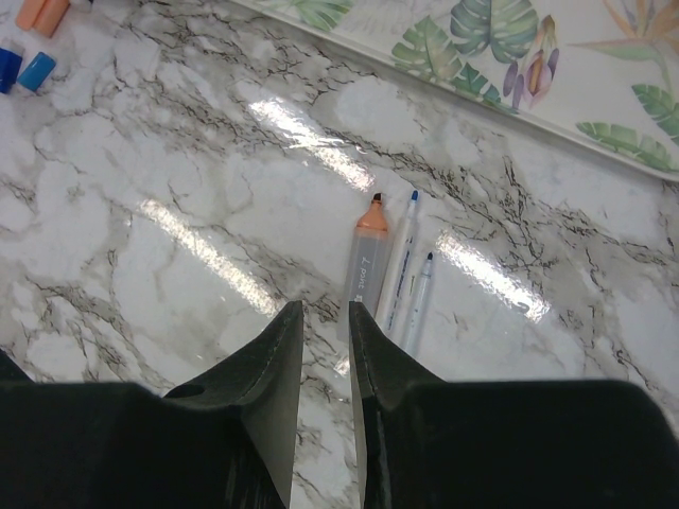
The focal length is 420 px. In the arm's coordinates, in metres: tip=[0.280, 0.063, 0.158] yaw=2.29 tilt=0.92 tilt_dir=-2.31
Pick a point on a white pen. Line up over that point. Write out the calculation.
White pen: at (397, 269)
Spot straight below the gripper: (362, 293)
Offset right in the image ~ 0.023 m
Offset up in the image ~ 0.016 m
Image right, in the arm's axes = (cos(yaw), sin(yaw)) = (cos(2.29), sin(2.29)) = (-0.659, 0.752)
Image up, in the arm's axes = (-sin(yaw), cos(yaw)) = (-0.752, -0.659)
Move = offset right * image right + offset up * image up = 0.023 * (-0.659, 0.752) + 0.016 * (-0.752, -0.659) = (-0.027, 0.007) m
Goal = tip + move = (0.280, 0.063) + (-0.027, 0.007) = (0.253, 0.070) m
Distance to move = sqrt((-0.027)**2 + 0.007**2) = 0.028 m
Lined up before the move (within 0.02 m)? 0.028 >= 0.02, so no
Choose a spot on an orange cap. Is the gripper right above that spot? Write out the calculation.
Orange cap: at (48, 20)
Spot straight below the gripper: (362, 293)
Offset right in the image ~ -0.244 m
Offset up in the image ~ 0.215 m
Image right, in the arm's axes = (cos(yaw), sin(yaw)) = (cos(2.29), sin(2.29)) = (-0.659, 0.752)
Image up, in the arm's axes = (-sin(yaw), cos(yaw)) = (-0.752, -0.659)
Move = offset right * image right + offset up * image up = -0.244 * (-0.659, 0.752) + 0.215 * (-0.752, -0.659) = (-0.001, -0.325) m
Goal = tip + move = (0.280, 0.063) + (-0.001, -0.325) = (0.279, -0.262) m
Distance to move = sqrt((-0.001)**2 + (-0.325)**2) = 0.325 m
Lined up (within 0.02 m)? 0.325 >= 0.02, so no
